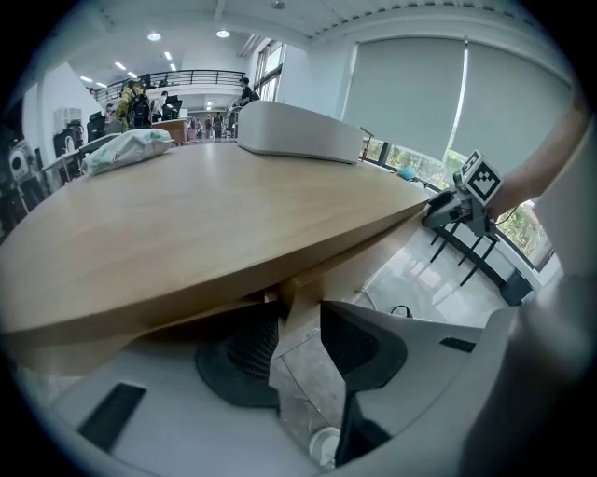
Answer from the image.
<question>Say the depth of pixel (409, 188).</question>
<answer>about 23.4cm</answer>
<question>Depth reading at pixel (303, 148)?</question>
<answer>about 22.7cm</answer>
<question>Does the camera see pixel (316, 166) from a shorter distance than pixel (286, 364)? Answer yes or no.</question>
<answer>yes</answer>
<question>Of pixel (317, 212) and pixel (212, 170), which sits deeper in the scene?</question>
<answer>pixel (212, 170)</answer>
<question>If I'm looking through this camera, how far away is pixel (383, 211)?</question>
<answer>about 9.4cm</answer>
